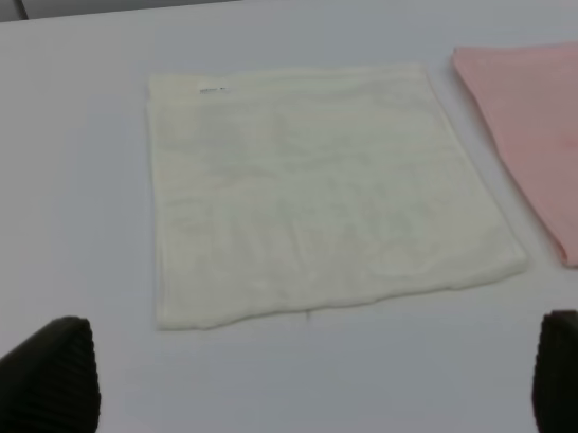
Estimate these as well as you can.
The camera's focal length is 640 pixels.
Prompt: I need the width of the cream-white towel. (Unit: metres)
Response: ~0.251 meters

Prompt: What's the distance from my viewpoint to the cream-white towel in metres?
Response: ~0.485 meters

